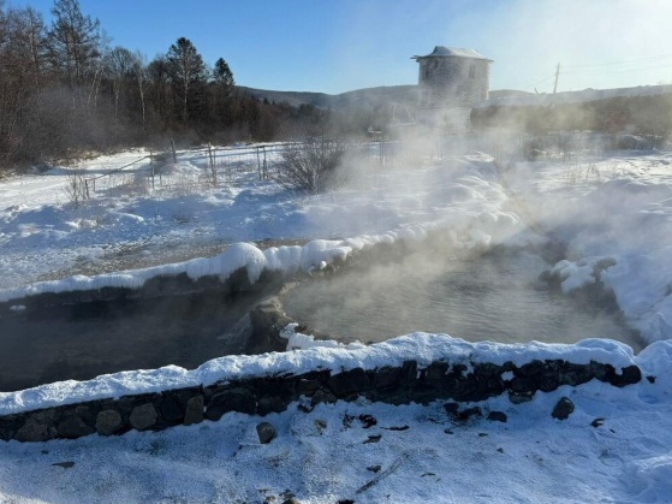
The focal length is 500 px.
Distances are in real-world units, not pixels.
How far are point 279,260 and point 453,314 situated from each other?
2339mm

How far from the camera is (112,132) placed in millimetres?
26171

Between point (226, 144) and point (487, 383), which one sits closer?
point (487, 383)

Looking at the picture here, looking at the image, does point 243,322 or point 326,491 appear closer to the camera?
point 326,491

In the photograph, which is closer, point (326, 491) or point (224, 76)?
point (326, 491)

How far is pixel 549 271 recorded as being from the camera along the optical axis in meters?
6.88

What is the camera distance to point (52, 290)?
5783 mm

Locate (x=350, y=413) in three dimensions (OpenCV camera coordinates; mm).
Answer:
(85, 949, 2942)

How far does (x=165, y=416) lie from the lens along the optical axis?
111 inches

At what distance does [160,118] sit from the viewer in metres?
31.5

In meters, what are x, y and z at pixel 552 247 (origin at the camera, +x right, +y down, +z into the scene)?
(3.53, -0.08, 8.15)

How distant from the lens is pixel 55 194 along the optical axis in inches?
470

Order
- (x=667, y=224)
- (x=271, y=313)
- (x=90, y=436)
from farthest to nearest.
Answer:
(x=667, y=224) → (x=271, y=313) → (x=90, y=436)

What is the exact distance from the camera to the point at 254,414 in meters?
2.90

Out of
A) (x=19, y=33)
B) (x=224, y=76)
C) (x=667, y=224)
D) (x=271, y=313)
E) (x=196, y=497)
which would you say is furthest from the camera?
(x=224, y=76)

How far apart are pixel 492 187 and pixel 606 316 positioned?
6.94 metres

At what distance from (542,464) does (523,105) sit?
80.8 feet

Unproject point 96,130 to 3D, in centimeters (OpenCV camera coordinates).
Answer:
(-1192, -605, 2469)

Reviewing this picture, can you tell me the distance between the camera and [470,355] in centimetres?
311

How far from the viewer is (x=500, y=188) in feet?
39.9

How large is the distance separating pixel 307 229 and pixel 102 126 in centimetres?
2095

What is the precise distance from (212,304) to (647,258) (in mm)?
5411

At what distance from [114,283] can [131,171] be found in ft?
39.2
